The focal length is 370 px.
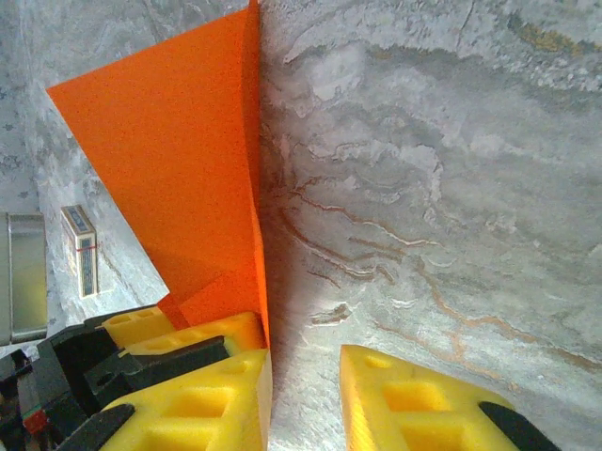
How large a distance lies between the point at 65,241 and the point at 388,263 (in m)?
0.412

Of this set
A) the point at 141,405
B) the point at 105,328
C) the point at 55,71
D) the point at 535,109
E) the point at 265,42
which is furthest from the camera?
the point at 55,71

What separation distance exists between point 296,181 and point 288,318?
0.065 meters

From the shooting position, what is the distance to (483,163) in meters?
0.097

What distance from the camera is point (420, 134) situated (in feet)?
0.355

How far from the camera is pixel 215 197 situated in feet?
0.558

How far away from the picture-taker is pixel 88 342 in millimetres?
163

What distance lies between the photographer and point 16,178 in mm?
617

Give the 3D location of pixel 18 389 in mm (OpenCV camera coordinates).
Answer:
(-111, 64, 142)

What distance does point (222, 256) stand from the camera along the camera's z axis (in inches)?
6.97

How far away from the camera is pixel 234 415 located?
0.061 metres

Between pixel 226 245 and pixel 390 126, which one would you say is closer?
pixel 390 126

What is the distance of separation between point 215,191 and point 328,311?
0.244ft

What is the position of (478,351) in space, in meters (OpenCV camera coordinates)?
(0.052, 0.037, 0.108)

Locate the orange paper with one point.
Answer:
(180, 169)

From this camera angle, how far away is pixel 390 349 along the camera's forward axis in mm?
131

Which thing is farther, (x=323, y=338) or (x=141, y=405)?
(x=323, y=338)

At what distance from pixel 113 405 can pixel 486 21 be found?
118 millimetres
